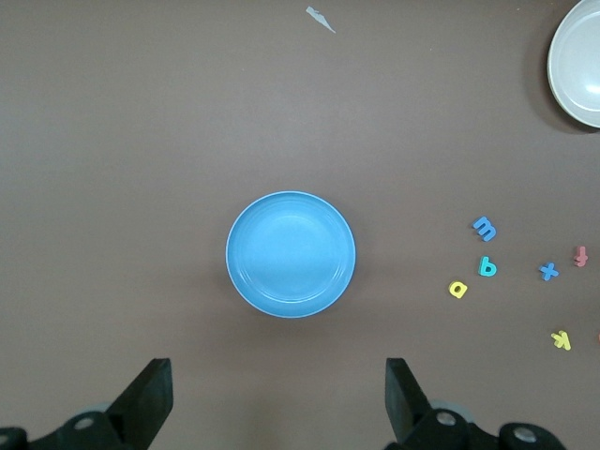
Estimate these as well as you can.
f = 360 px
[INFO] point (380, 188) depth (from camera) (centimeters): 57.0
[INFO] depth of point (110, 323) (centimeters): 59.5
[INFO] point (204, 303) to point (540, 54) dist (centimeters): 64.8
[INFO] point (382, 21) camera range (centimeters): 53.8
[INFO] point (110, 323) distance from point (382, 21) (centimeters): 64.2
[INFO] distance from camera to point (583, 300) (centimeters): 59.4
